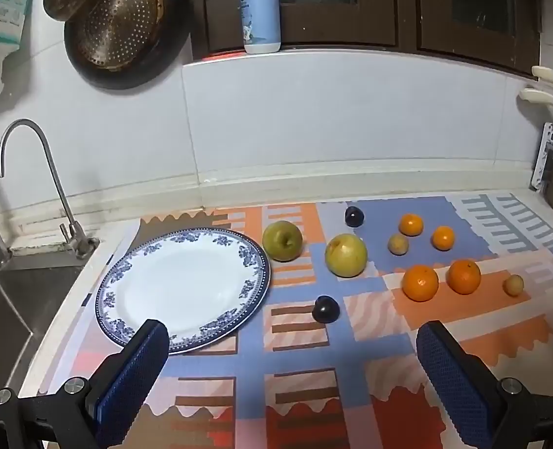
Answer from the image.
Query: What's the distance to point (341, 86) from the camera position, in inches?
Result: 17.0
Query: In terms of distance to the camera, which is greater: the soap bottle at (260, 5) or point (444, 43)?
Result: point (444, 43)
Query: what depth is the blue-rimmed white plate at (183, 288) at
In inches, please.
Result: 13.4
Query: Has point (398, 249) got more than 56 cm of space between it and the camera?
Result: no
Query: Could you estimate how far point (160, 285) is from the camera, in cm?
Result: 34.7
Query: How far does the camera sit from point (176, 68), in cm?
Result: 40.3
